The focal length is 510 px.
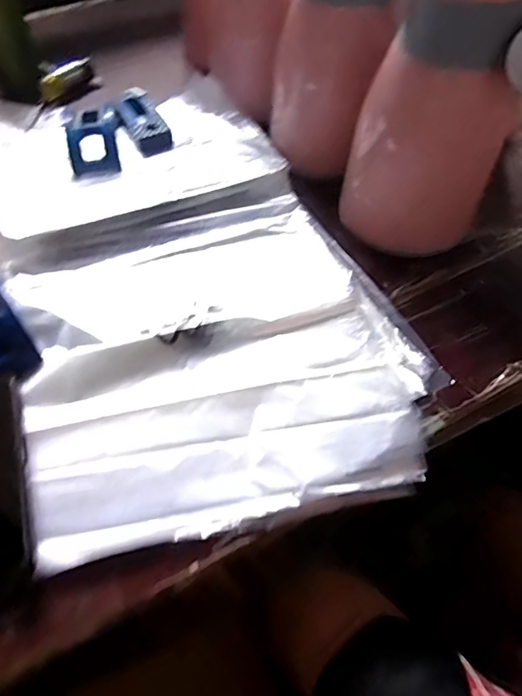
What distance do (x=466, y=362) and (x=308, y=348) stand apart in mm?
137

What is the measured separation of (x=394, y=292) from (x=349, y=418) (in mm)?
153

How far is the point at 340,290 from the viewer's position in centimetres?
49.2

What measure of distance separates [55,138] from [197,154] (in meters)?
0.20

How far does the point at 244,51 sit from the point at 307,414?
0.50m

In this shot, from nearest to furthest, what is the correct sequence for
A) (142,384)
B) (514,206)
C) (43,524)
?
(43,524) < (142,384) < (514,206)

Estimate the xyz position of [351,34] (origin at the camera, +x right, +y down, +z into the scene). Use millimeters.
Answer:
(96, -332, 522)

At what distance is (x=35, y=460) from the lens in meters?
0.39

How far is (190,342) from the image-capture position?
0.45 metres

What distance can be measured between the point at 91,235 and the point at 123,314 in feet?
0.36

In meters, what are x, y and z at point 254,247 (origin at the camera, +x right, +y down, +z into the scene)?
(-0.007, -0.106, 0.528)

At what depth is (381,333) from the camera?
1.562 feet

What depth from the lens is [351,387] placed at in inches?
17.39

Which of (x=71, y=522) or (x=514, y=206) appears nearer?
(x=71, y=522)

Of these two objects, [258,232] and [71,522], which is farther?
[258,232]

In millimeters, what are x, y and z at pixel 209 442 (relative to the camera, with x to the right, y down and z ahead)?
(-42, 75, 410)

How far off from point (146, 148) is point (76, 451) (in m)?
0.41

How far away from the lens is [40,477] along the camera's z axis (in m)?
0.39

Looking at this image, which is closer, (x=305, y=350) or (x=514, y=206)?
(x=305, y=350)

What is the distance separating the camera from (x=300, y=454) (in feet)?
1.33

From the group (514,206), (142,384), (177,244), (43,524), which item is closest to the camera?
(43,524)

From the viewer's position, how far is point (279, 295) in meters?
0.49

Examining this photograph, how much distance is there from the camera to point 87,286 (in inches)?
19.19
